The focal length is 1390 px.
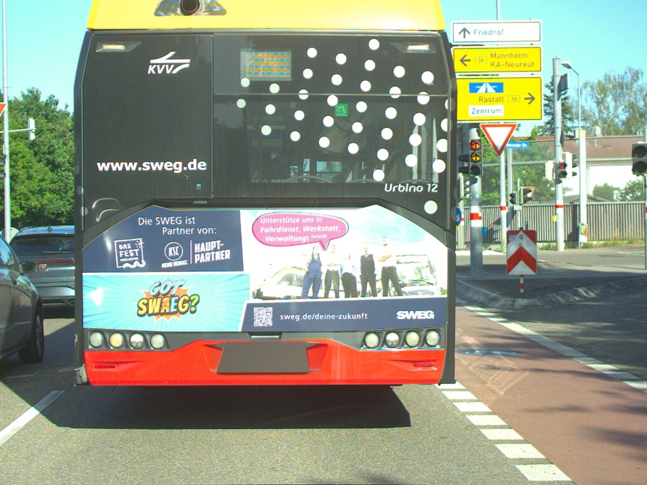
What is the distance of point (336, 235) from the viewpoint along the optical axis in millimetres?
9042

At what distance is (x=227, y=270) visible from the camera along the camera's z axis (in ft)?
29.7

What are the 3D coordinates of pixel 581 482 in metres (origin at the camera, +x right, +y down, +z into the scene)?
(1.49, 1.38, 8.02)

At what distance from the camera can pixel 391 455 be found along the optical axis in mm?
8949

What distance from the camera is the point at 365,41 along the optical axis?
29.7 ft

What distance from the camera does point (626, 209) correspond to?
6541 centimetres

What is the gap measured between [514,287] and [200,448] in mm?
17108

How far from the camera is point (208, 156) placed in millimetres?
8999

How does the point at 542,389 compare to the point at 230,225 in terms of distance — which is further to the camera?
the point at 542,389

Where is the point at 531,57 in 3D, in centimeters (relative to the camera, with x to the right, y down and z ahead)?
(459, -407, 3072)

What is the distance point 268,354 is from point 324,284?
0.62m

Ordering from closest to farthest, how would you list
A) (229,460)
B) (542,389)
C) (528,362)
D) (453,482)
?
1. (453,482)
2. (229,460)
3. (542,389)
4. (528,362)

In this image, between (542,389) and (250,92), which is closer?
(250,92)

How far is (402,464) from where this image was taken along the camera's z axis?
861 cm

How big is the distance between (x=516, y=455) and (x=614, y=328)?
408 inches

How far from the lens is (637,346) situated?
16.5m

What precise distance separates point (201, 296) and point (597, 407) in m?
3.90

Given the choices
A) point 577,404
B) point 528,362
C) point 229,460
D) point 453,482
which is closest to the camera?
point 453,482

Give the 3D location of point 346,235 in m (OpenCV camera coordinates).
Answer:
(0.15, -0.04, 9.05)

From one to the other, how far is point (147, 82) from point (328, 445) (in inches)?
106

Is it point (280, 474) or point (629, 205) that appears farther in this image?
point (629, 205)

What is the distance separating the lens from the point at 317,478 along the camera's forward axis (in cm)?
815

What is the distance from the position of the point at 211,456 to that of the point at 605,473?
2445 millimetres
